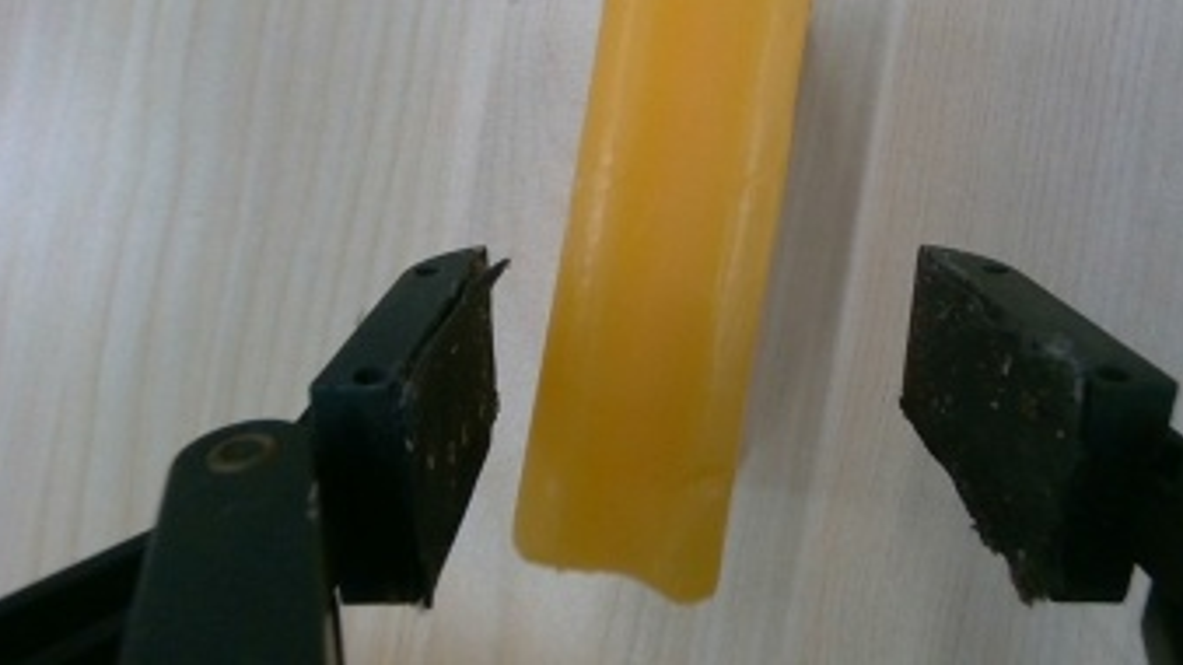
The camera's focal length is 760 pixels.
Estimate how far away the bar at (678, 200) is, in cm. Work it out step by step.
Actual span: about 2.9 cm
Edge pixels: (575, 183), (779, 218)
Span in the image = sqrt((779 - 575)^2 + (218 - 183)^2) = 207 px
Depth = focal length * actual span / span in the image = 760 * 2.9 / 207 = 10.6 cm
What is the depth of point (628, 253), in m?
0.105
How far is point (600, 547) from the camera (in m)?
0.105
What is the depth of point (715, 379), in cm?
10.4
